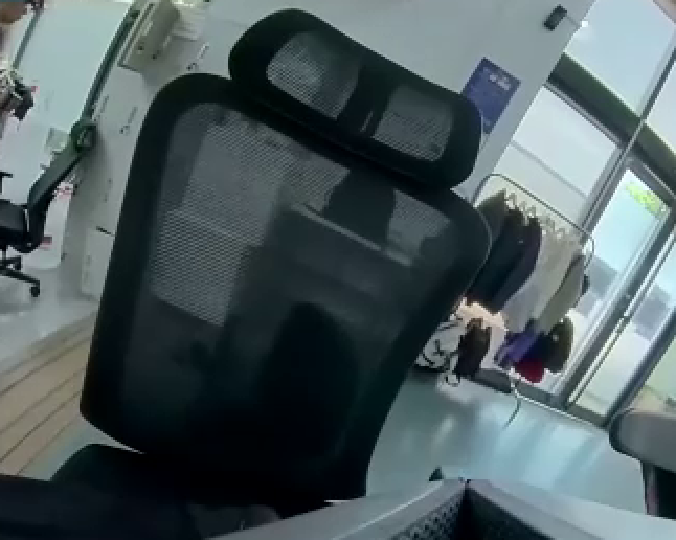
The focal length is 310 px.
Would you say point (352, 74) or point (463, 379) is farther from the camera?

Point (463, 379).

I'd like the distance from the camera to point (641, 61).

Its depth is about 181 centimeters.

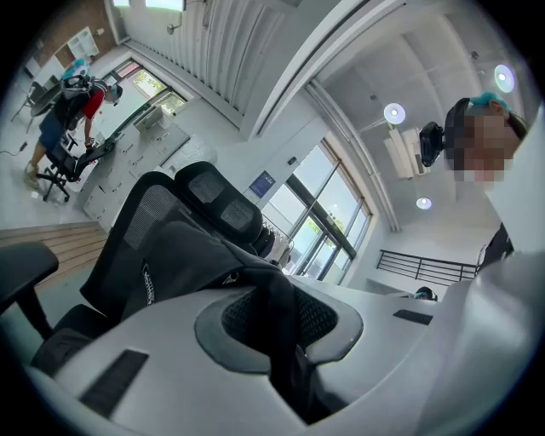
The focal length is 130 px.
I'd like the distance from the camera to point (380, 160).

Its depth is about 317 centimeters.

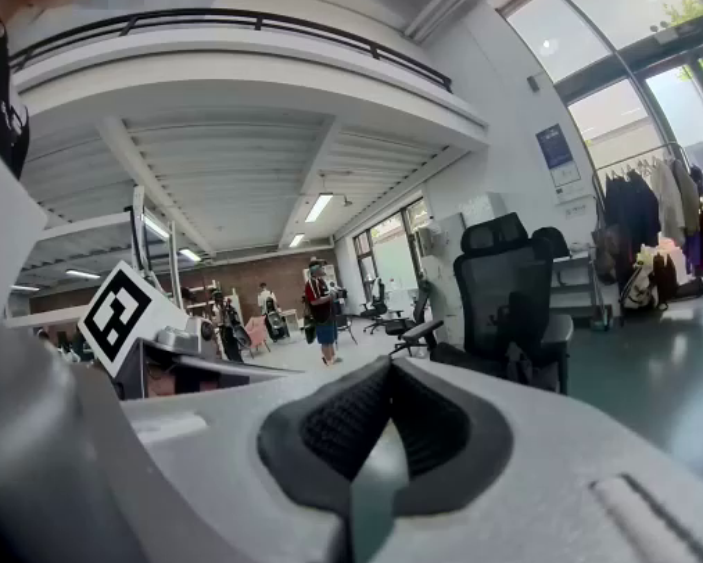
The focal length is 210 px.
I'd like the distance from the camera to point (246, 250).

Its depth is about 531 centimeters.

